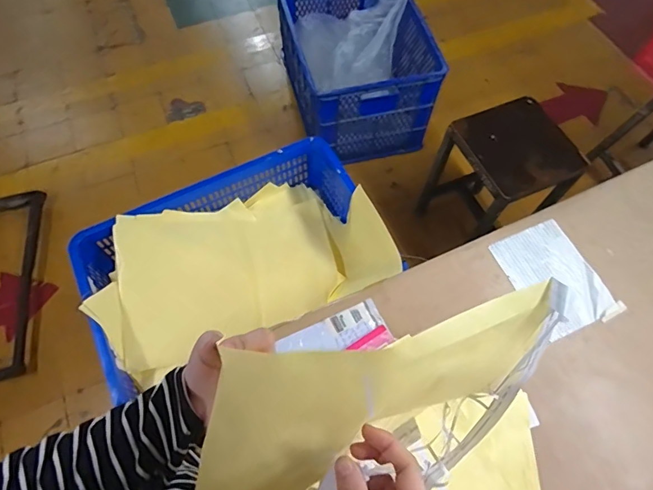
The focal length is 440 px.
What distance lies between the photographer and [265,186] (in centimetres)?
109.9

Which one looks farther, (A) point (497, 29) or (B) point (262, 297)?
(A) point (497, 29)

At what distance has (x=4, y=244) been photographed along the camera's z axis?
5.169 feet

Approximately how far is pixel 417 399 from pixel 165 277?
74.1 centimetres

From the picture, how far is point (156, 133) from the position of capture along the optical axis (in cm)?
177.5

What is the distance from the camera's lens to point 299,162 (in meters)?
1.054

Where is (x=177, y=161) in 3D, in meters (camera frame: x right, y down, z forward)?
(-0.576, -0.322, 1.693)

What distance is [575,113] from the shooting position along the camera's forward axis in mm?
1840

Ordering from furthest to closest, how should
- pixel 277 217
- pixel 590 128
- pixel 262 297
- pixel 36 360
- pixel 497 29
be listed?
pixel 497 29
pixel 590 128
pixel 36 360
pixel 277 217
pixel 262 297

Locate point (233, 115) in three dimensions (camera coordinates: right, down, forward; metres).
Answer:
(-0.381, -0.533, 1.806)

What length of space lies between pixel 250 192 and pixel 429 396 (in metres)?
0.802

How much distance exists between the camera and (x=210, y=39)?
195.2cm

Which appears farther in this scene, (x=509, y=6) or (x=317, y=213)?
(x=509, y=6)

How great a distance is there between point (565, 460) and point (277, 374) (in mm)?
625

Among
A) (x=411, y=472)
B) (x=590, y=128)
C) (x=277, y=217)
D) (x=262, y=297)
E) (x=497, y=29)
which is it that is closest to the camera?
(x=411, y=472)

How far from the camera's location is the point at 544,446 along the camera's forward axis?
69.7 centimetres

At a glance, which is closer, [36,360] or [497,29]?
[36,360]

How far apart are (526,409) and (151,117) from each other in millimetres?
1701

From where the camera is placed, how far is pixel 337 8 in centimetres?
182.7

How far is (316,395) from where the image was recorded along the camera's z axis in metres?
0.279

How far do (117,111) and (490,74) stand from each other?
157.6 centimetres

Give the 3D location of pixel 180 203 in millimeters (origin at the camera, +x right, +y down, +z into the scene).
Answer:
(-321, -91, 970)

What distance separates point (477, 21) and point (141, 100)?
5.058 ft
